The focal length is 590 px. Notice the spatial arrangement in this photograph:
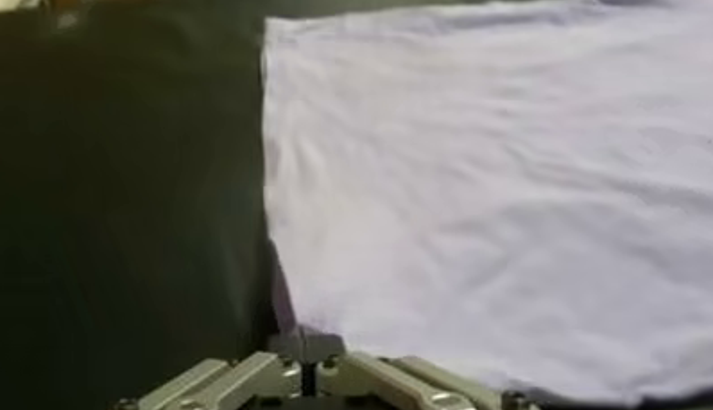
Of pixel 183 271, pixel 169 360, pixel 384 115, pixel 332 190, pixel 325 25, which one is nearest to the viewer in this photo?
pixel 169 360

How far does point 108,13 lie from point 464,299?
51.3 centimetres

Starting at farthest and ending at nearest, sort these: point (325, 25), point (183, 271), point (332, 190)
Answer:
1. point (325, 25)
2. point (332, 190)
3. point (183, 271)

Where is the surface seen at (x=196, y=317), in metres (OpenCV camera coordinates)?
(-0.087, 0.061, 0.311)

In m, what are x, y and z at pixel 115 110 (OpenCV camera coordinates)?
(-0.201, -0.079, 0.470)

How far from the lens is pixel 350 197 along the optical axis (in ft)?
1.218

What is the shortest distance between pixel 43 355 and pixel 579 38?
1.541 feet

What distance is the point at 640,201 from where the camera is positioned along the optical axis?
358 mm

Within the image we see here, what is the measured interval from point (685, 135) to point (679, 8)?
19.8 centimetres

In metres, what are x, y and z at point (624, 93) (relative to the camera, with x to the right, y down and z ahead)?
(0.191, -0.080, 0.454)

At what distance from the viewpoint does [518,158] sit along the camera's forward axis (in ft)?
1.299

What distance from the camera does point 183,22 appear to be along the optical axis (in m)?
0.586

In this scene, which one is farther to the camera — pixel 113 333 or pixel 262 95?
pixel 262 95

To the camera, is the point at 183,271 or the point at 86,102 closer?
the point at 183,271

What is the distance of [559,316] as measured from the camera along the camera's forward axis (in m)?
0.302

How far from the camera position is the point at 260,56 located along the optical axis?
1.732 feet

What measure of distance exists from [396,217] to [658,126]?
7.74 inches

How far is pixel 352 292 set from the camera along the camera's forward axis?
309 mm

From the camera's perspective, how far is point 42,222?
1.209 ft

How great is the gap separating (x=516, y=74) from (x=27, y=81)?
42.7 centimetres

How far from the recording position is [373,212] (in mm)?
360

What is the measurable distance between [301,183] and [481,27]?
10.07 inches
